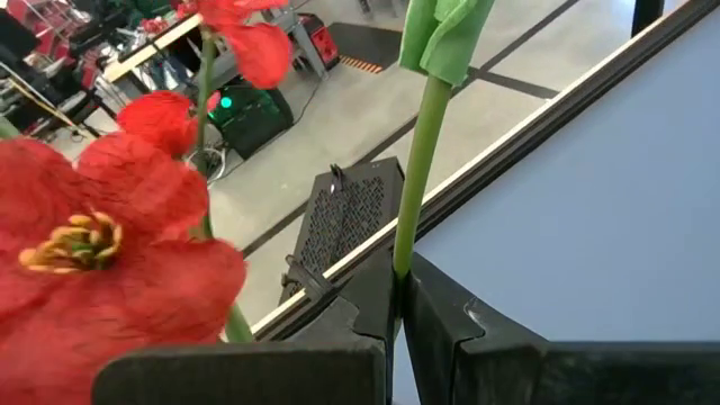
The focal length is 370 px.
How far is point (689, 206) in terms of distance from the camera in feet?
0.987

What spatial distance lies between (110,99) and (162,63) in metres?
0.454

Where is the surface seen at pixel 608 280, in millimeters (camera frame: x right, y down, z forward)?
(197, 60, 290)

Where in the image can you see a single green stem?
(416,169)

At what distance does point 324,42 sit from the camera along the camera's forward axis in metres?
2.977

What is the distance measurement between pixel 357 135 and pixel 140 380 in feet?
7.545

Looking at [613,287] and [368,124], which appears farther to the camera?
[368,124]

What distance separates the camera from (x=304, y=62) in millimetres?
3158

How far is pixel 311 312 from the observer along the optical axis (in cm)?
37.8

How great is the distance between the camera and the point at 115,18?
247.0cm

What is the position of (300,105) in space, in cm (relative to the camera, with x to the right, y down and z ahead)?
(-50.0, -80.5, 290.7)

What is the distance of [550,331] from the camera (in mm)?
284

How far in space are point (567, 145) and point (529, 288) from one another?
0.181 metres

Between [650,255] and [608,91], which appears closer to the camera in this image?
[650,255]

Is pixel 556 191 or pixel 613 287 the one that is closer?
pixel 613 287

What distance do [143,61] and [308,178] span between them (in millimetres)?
1446

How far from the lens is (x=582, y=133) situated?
400mm

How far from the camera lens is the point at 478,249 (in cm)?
36.0
